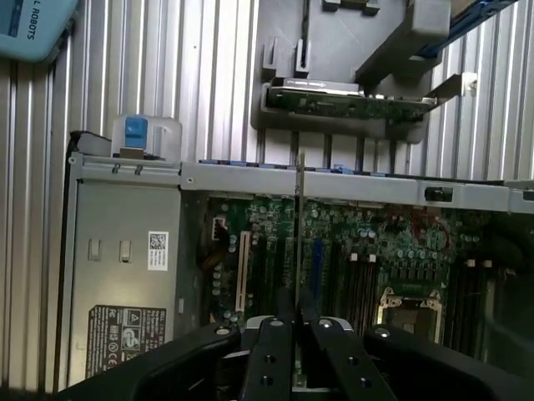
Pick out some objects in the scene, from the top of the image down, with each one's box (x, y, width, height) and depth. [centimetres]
1. metal computer server: [59, 153, 475, 235], 21.7 cm
2. green circuit board card: [207, 196, 284, 135], 35.7 cm

